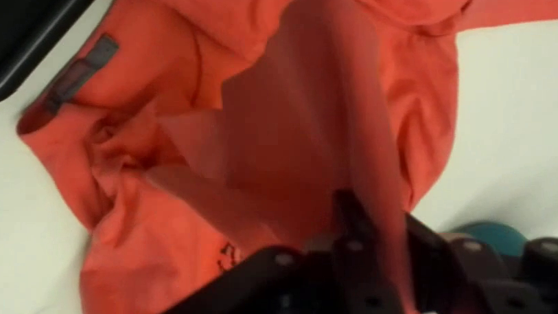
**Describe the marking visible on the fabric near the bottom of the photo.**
Small dark lettering or print

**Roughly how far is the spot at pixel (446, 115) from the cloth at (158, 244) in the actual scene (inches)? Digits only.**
9.2

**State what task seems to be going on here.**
The gripper seems to be handling or lifting a crumpled garment.

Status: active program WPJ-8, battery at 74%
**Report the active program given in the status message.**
WPJ-8

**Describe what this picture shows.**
A black gripper is over a crumpled red-orange garment lying on a white surface, with a dark object in the top left corner and a teal object at the lower right.

